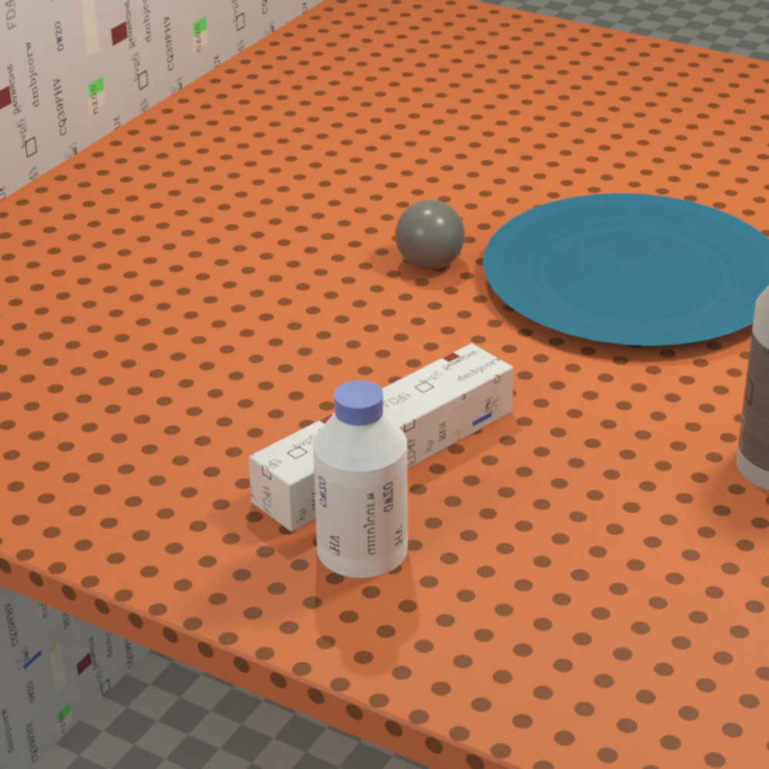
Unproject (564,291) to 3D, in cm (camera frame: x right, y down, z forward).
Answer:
(14.3, -7.4, 138.8)

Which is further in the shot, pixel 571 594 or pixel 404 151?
pixel 404 151

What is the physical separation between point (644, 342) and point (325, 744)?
0.733 metres

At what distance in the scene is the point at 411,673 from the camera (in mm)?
1035

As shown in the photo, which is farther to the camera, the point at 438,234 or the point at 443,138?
the point at 443,138

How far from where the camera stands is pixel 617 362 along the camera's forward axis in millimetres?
1309

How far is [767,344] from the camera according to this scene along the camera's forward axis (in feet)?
3.688

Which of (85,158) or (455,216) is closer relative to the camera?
(455,216)

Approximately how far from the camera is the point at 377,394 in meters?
1.064

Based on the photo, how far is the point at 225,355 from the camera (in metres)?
1.323

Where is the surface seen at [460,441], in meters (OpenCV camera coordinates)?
(0.053, 0.040, 1.228)

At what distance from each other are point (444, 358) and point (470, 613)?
0.755 ft

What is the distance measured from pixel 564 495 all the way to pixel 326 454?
0.192 meters

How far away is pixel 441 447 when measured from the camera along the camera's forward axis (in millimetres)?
1217

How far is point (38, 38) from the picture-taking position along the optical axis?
1.518 m

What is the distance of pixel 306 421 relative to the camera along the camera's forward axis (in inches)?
49.25

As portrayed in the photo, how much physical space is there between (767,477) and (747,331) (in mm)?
200
